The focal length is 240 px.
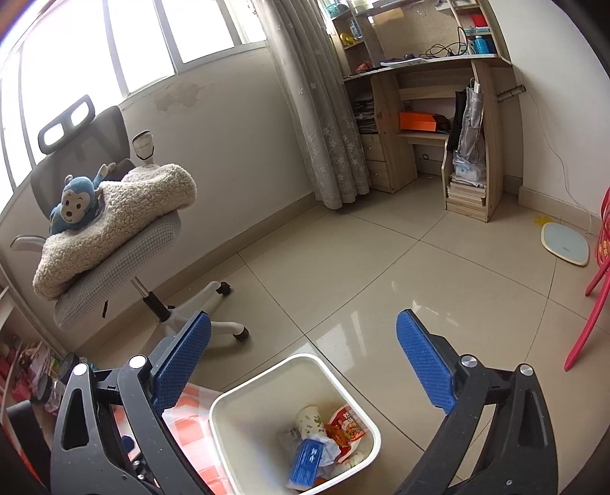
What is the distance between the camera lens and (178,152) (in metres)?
0.989

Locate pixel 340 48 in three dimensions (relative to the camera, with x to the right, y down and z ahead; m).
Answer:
(0.231, -1.318, 1.110)

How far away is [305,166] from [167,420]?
4.557ft

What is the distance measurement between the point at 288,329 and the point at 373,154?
3.362 feet

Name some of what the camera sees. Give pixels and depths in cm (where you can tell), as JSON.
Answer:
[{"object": "checked table", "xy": [189, 426], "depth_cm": 29.4}, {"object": "bin", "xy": [233, 449]}]

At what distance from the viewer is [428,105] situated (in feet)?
3.321

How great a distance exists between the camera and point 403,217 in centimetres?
106.7

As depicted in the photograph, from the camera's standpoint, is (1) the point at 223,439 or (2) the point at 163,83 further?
(2) the point at 163,83

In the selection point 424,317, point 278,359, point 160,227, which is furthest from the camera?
point 278,359

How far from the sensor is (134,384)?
53 mm

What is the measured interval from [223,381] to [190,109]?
4.001 ft

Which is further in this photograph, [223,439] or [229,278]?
[229,278]

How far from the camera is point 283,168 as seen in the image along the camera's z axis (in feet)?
4.311

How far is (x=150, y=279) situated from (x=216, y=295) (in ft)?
1.499

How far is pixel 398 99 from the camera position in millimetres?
1085

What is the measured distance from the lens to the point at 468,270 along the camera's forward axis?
0.677 meters

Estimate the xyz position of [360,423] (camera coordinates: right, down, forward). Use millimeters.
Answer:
(116, 362, 379)

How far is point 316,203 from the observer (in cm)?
147.7
